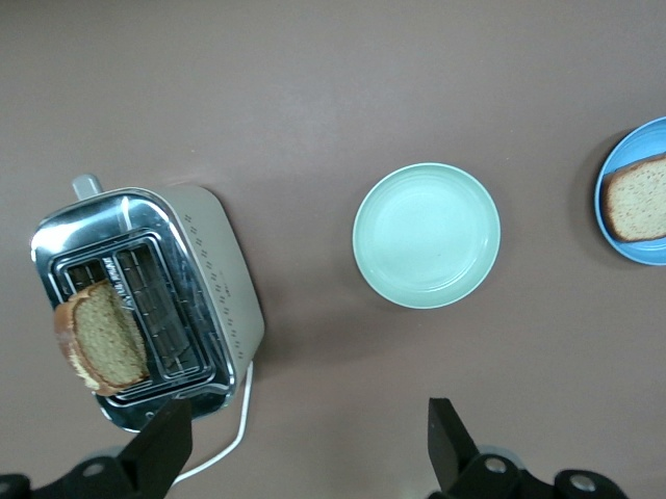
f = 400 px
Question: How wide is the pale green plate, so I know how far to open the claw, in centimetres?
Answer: About 20 centimeters.

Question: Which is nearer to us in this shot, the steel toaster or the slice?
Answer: The steel toaster.

